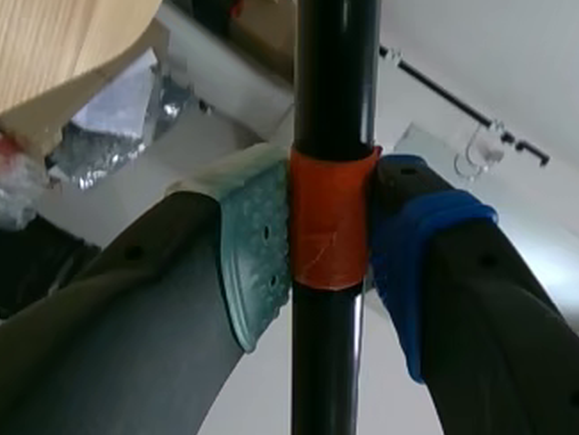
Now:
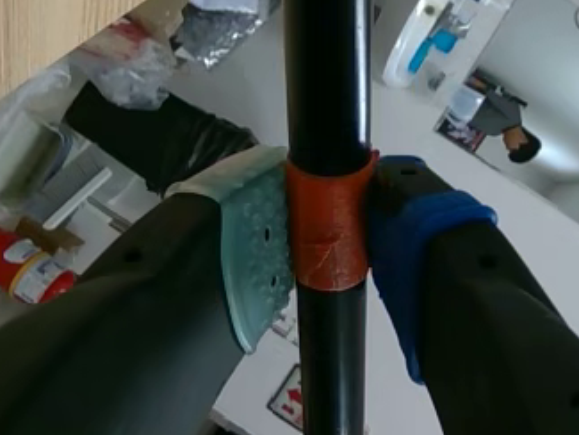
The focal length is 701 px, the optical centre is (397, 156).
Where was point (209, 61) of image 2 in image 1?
[84, 182]
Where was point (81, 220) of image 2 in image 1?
out of view
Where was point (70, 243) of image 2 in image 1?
out of view
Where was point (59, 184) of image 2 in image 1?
out of view
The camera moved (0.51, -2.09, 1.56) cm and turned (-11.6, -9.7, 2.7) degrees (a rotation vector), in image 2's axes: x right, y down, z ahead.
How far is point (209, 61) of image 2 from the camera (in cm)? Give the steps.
Same point in image 1: (84, 182)
Lens distortion: small
With the camera's turn undone = (84, 182) rotated by (11.6, 9.7, -2.7) degrees = (213, 53)
Shift in y = 53 - 61 = -8 px, too small to triangulate
Depth by eye ≈ 198.8 cm
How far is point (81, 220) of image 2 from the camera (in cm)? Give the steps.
Same point in image 1: out of view, so can't triangulate
Depth by eye ≈ 222.6 cm
